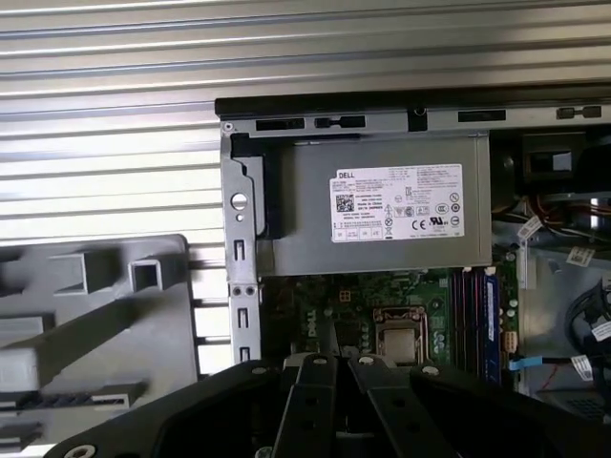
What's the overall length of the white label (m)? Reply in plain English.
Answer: I'd say 0.077 m.
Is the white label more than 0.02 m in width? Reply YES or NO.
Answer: YES
